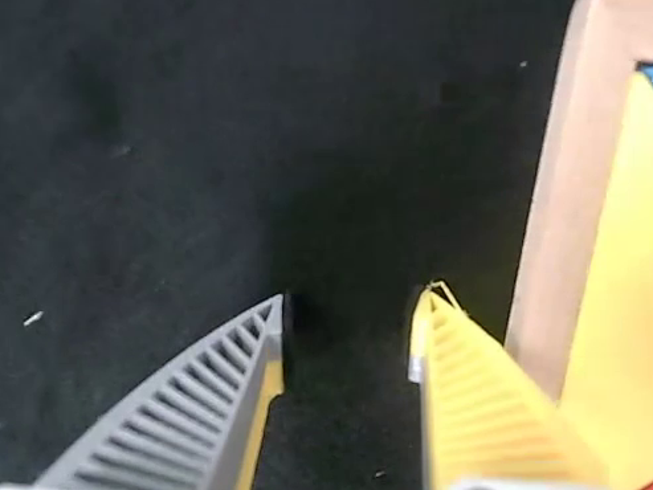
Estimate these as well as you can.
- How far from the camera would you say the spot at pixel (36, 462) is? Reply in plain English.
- From the lens, the spot at pixel (36, 462) is about 14.4 cm away.
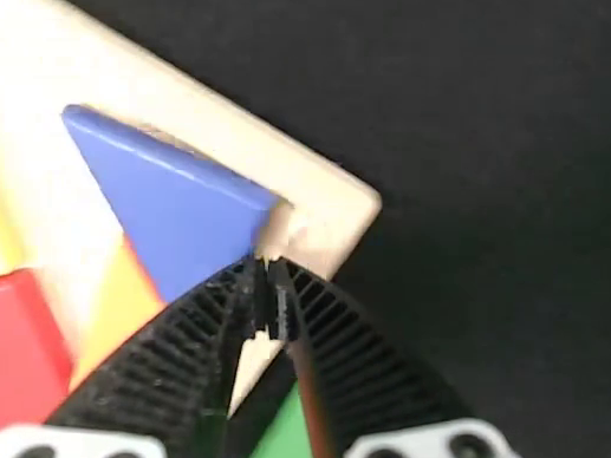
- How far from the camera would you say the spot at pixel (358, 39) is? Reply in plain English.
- From the lens, the spot at pixel (358, 39) is about 11.7 cm away.
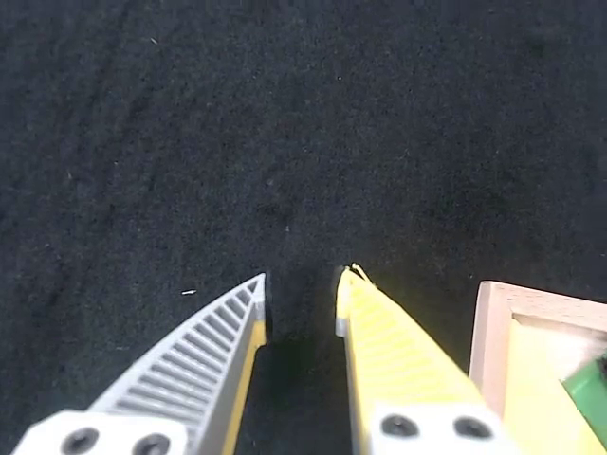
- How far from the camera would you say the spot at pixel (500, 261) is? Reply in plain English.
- From the lens, the spot at pixel (500, 261) is about 16.5 cm away.
